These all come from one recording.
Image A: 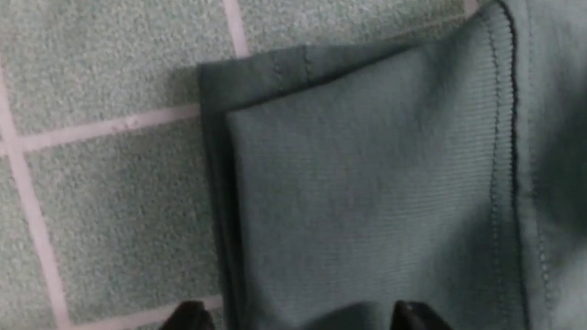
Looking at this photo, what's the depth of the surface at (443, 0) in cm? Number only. 13.0
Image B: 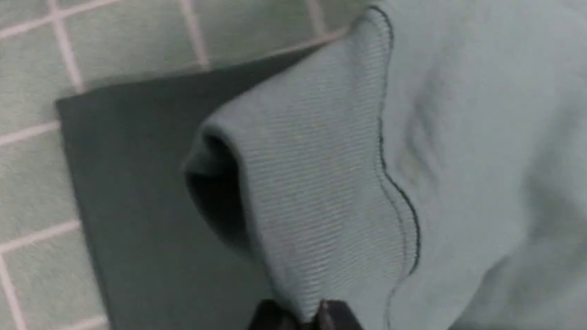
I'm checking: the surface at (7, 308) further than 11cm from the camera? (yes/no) Yes
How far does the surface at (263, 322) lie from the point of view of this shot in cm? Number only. 10.3
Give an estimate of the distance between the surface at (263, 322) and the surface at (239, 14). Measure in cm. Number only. 16.5
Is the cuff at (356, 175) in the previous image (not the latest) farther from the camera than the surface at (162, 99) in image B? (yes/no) No
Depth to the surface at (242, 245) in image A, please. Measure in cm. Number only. 11.8
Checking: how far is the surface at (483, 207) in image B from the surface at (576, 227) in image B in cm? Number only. 4.4
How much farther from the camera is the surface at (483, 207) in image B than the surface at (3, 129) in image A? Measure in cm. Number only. 10.9
